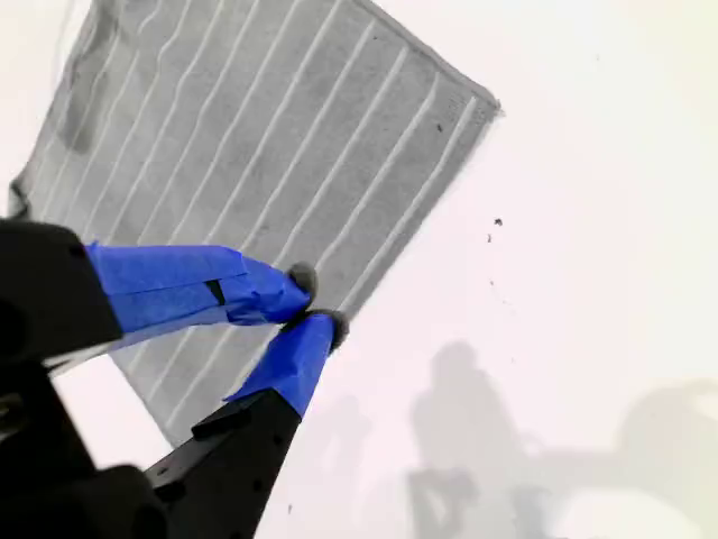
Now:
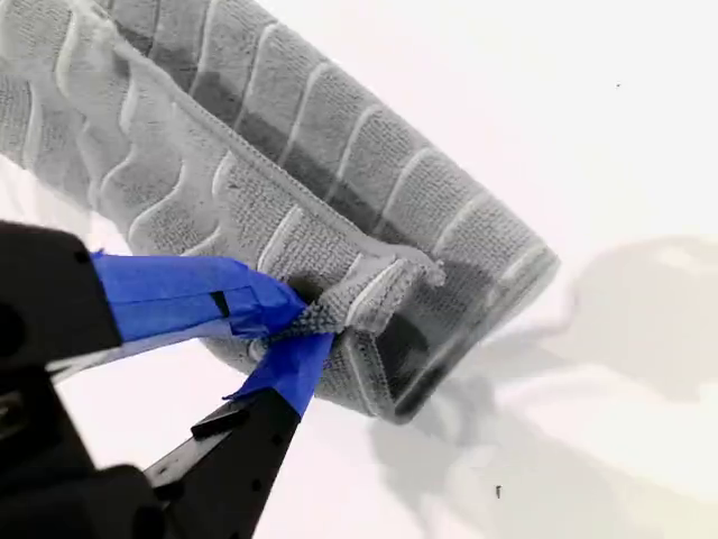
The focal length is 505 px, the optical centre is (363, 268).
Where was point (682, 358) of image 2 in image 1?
[407, 468]
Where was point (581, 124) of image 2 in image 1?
[379, 294]
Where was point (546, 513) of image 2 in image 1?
out of view
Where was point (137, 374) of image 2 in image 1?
[83, 381]
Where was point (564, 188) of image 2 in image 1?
[365, 331]
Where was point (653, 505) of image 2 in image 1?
out of view
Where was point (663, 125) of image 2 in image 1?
[422, 309]
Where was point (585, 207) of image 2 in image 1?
[374, 347]
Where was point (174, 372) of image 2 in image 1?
[105, 386]
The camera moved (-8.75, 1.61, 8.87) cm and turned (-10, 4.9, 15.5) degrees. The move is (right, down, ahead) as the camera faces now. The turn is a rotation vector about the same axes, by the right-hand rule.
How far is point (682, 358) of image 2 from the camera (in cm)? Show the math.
Same point in image 1: (407, 468)
Lens distortion: small
Corrected for the turn = (407, 468) rotated by (10, -4.9, -15.5) degrees = (400, 360)
Disparity in x = 400 - 682 = -282 px
Pixels from centre = 400 - 363 = 37 px
Depth = (focal length * move right - pixels from centre * move ahead) / disparity = (505 * (-8.75) - 37 * 8.87) / (-282) = (-4418.75 - 328.19) / (-282) = -4746.94 / (-282) = 16.8 cm
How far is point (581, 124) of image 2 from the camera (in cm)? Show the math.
Same point in image 1: (379, 294)
Lens distortion: small
Corrected for the turn = (379, 294) rotated by (10, -4.9, -15.5) degrees = (331, 207)
Disparity in x = 331 - 581 = -250 px
Pixels from centre = 331 - 363 = -32 px
Depth = (focal length * move right - pixels from centre * move ahead) / disparity = (505 * (-8.75) - (-32) * 8.87) / (-250) = (-4418.75 - (-283.84)) / (-250) = -4134.91 / (-250) = 16.5 cm
